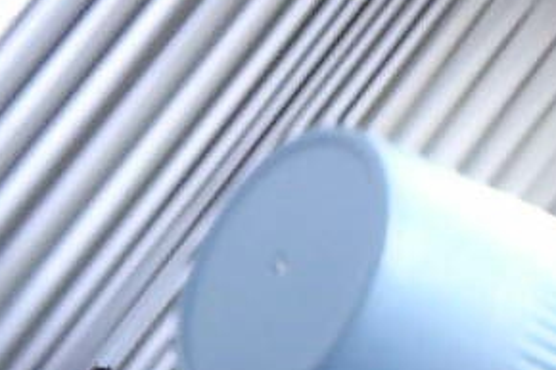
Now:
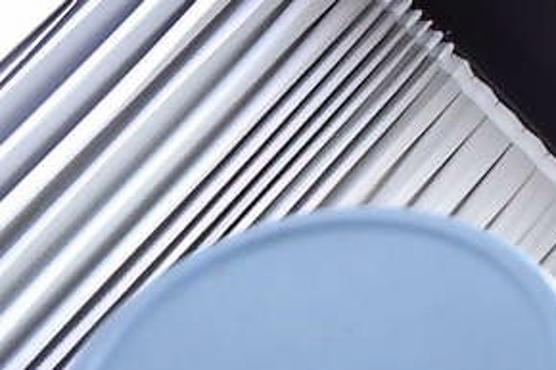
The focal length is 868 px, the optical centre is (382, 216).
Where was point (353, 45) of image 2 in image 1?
out of view
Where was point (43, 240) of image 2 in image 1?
[126, 130]
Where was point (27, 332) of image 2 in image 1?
[122, 219]
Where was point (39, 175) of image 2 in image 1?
[115, 66]
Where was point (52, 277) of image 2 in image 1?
[139, 165]
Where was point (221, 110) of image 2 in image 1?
out of view
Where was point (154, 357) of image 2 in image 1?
moved
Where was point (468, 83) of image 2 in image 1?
out of view
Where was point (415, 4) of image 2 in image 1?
out of view
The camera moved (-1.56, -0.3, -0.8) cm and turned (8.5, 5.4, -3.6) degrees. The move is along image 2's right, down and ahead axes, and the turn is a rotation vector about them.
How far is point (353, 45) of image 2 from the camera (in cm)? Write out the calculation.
In image 1: out of view, so can't triangulate
Depth by eye ≈ 318.0 cm
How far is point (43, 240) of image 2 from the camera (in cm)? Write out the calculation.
In image 1: (126, 130)
Lens distortion: small
Without the rotation = (126, 130) rotated by (-8.5, -5.4, 3.6) degrees = (38, 239)
Shift in x = 38 − 43 = -5 px, too small to triangulate
Depth by eye ≈ 283.9 cm
